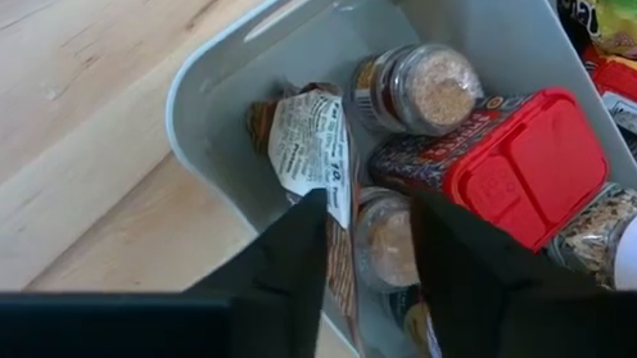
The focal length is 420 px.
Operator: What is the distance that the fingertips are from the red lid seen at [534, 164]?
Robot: 7.3 centimetres
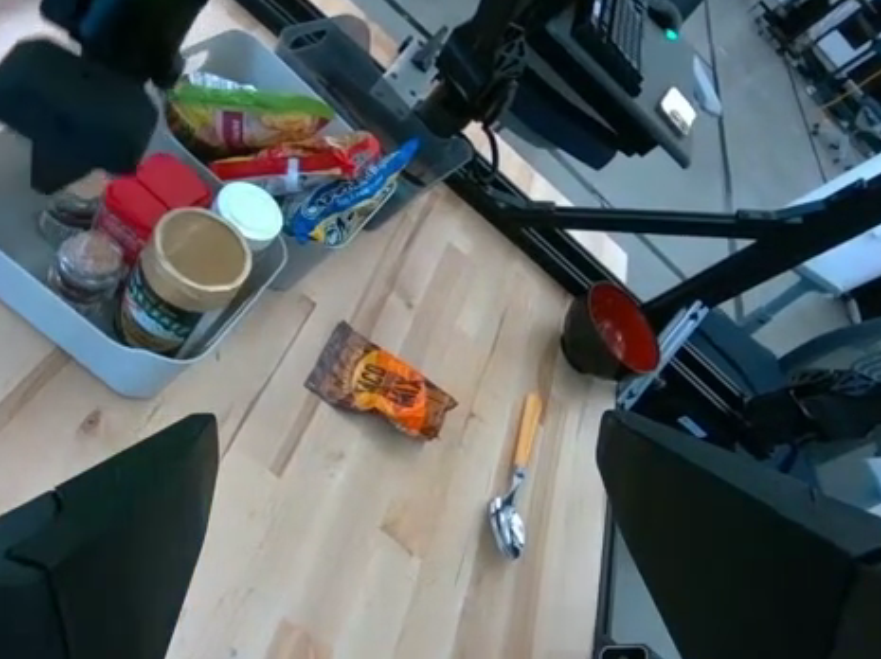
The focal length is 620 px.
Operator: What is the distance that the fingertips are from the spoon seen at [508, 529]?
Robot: 44.9 centimetres
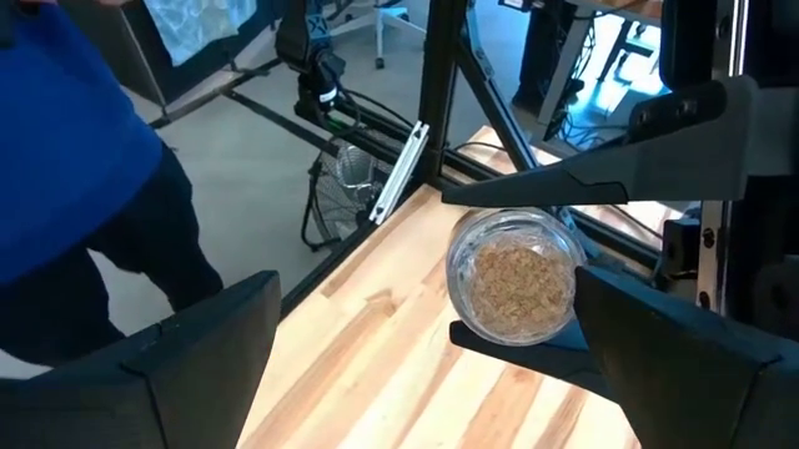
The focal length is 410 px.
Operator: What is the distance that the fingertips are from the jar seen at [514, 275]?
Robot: 2.2 centimetres
